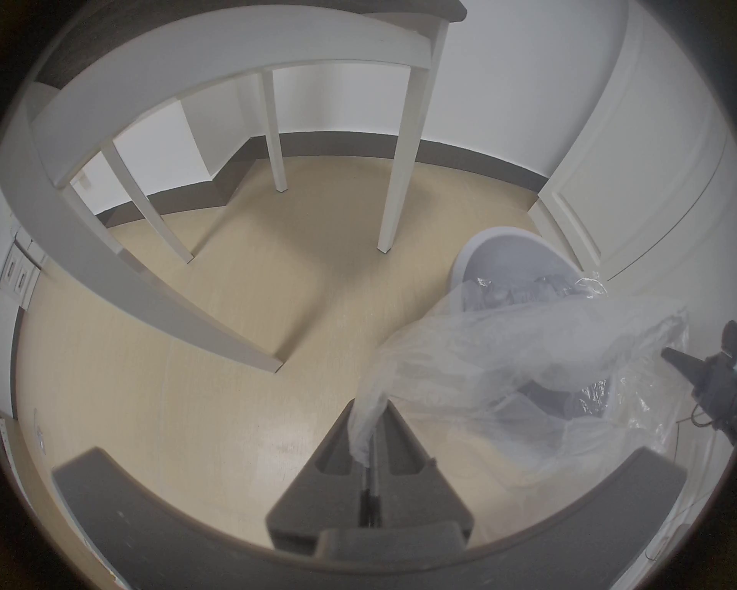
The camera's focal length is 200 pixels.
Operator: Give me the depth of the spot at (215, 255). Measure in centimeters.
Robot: 40.9 centimeters
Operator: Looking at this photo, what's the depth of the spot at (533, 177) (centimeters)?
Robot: 65.7 centimeters
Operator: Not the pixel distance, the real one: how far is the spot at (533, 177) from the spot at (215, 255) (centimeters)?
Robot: 124.1 centimeters
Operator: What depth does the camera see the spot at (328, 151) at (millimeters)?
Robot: 622 millimeters
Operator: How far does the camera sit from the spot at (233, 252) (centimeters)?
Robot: 41.6 centimeters
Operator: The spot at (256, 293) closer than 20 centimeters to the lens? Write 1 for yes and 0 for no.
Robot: 0
